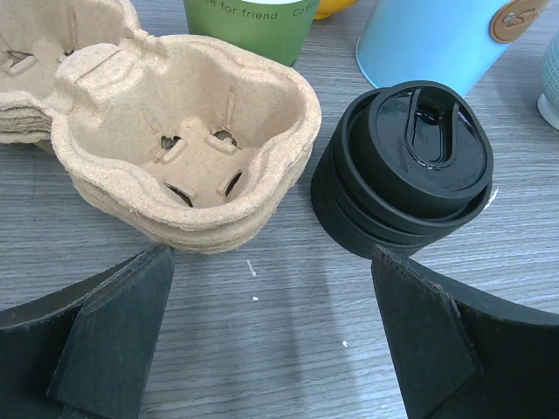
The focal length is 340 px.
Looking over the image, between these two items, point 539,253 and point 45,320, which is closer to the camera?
point 45,320

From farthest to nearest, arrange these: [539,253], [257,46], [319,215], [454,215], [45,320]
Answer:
[539,253]
[319,215]
[257,46]
[454,215]
[45,320]

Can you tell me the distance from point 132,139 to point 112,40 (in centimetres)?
7.0

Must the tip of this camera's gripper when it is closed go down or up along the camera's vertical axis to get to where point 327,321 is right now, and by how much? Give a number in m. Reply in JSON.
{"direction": "down", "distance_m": 0.044}

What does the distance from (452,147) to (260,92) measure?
102 mm

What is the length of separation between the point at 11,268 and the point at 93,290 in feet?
0.407

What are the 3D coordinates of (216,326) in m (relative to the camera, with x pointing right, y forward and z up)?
(-0.034, 0.183, -0.062)

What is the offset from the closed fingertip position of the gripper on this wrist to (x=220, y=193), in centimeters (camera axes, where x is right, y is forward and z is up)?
(-2.9, 3.6, 2.8)

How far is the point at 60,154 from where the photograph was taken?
0.445ft

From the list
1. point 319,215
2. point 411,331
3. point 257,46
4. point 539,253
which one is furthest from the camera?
point 539,253

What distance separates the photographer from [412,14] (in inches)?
8.99

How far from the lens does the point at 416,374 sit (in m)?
0.105

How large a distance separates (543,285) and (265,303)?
0.187m

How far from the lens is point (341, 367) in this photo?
0.601ft

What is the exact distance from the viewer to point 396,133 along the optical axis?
170mm

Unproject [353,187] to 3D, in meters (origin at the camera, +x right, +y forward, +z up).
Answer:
(0.036, 0.171, 0.012)

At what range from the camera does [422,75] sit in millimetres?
254

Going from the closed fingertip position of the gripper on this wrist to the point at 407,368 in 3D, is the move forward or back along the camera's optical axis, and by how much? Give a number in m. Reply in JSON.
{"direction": "back", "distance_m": 0.038}

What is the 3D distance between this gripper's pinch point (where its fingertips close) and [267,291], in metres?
0.054

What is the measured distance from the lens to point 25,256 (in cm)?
18.3

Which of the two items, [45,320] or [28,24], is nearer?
[45,320]

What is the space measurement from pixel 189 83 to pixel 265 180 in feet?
0.290

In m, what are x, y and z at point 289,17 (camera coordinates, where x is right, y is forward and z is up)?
(0.005, 0.182, 0.104)

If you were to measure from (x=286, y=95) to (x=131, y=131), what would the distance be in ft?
0.264

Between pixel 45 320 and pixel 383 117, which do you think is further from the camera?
pixel 383 117

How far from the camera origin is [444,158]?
6.75 inches

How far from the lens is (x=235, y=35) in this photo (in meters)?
0.185
